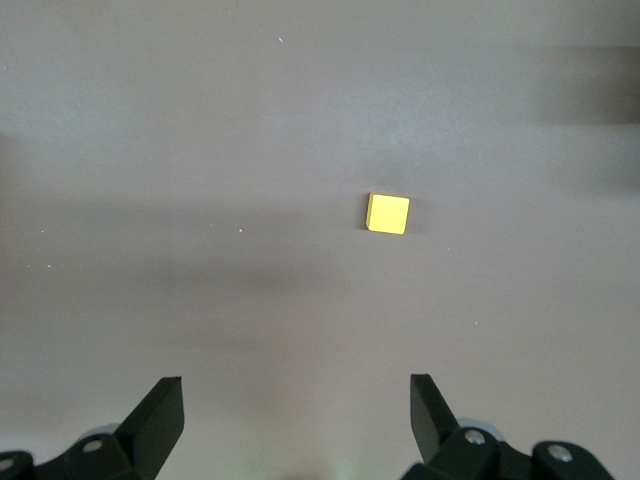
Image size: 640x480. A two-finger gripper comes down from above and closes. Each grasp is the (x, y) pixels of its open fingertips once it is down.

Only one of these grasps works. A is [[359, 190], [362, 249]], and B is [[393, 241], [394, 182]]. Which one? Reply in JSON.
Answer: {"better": "B", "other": "slips"}

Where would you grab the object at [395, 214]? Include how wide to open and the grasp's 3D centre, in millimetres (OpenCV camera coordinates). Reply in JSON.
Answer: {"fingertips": [[360, 208], [409, 214]], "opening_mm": 71, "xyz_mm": [91, -43, 559]}

